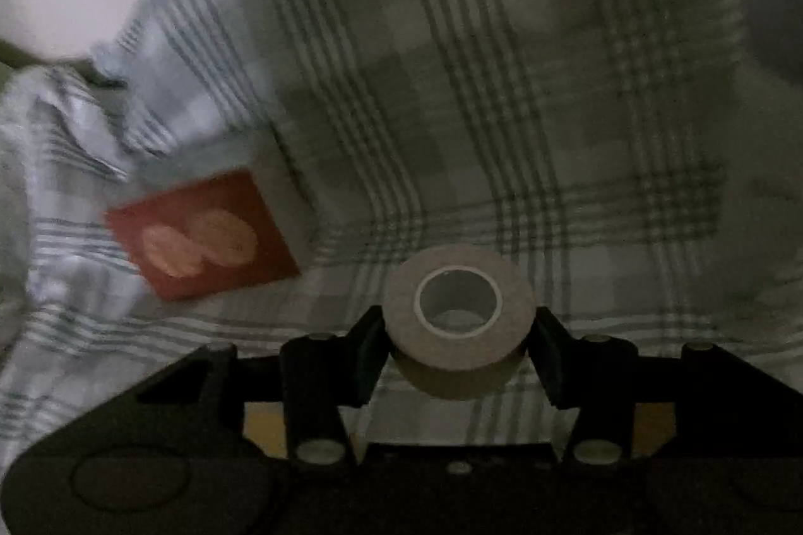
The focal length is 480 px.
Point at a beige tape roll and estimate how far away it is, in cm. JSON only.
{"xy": [458, 306], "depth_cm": 13.4}
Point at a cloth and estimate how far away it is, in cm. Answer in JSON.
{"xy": [493, 35], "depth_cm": 25.0}
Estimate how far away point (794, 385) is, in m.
0.17
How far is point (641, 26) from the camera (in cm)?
22.6
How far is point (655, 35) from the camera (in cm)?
22.7
